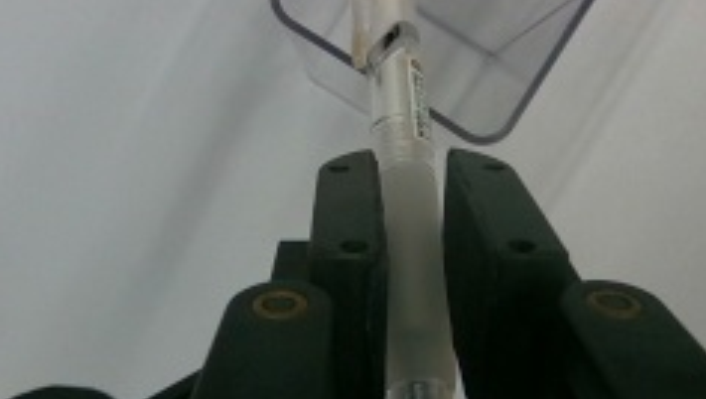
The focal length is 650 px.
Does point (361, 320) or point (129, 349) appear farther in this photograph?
point (129, 349)

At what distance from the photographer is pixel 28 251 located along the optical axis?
0.25 metres

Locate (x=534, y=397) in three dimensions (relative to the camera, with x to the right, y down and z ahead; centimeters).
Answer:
(2.4, 2.6, 8.4)

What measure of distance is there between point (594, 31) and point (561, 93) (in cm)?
2.6

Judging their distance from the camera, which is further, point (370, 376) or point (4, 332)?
point (4, 332)

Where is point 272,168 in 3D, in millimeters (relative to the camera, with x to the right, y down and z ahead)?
(-30, -12, 248)

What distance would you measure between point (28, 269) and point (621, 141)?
0.766 ft

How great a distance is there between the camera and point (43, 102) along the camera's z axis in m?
0.25

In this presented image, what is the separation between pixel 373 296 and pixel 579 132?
18.7cm

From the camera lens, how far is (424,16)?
9.58 inches

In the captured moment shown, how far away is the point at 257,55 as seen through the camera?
0.24 meters

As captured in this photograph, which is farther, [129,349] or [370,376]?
[129,349]

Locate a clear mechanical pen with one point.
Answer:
(415, 311)

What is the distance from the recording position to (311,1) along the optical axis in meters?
0.15

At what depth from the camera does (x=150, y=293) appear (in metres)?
0.25

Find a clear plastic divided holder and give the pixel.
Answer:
(481,43)

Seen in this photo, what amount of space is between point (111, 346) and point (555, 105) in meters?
0.20

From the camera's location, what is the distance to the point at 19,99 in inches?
9.72

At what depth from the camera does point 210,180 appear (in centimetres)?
24.8
